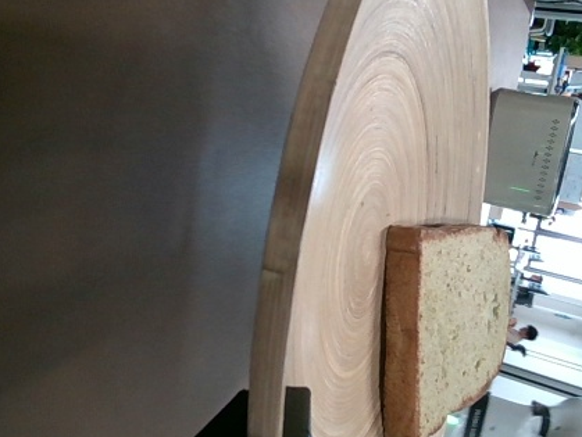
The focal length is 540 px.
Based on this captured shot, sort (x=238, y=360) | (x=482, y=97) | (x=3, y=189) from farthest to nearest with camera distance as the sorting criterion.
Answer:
(x=238, y=360) > (x=482, y=97) > (x=3, y=189)

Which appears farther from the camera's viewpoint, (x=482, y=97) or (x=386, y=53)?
(x=482, y=97)

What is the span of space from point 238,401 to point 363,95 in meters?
0.129

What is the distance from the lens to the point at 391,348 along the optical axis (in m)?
0.273

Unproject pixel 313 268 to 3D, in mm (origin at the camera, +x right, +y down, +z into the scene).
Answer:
(8, 18, 200)

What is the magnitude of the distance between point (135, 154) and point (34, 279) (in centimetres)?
6.5

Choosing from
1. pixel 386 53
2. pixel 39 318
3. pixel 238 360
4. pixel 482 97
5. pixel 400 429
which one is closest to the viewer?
pixel 39 318

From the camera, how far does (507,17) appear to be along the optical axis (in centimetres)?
111.4

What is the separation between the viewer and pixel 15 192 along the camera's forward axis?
180 millimetres

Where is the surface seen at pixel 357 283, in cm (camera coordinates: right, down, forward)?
(3.0, 2.9, 24.3)

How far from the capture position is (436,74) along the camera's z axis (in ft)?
0.884

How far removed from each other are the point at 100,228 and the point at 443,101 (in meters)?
0.185

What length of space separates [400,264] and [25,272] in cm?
16.4

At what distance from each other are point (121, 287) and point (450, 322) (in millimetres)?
170

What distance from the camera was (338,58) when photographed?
13.2cm

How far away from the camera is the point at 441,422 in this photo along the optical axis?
0.951 feet

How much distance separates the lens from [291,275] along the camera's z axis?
0.389 feet

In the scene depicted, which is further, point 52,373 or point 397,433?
point 397,433

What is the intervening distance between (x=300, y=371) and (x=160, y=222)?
102 millimetres

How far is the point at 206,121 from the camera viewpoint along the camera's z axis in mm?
267

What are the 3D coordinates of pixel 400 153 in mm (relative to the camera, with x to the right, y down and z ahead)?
(54, -32, 264)

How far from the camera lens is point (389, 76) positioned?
23.4cm

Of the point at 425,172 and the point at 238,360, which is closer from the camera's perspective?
the point at 425,172
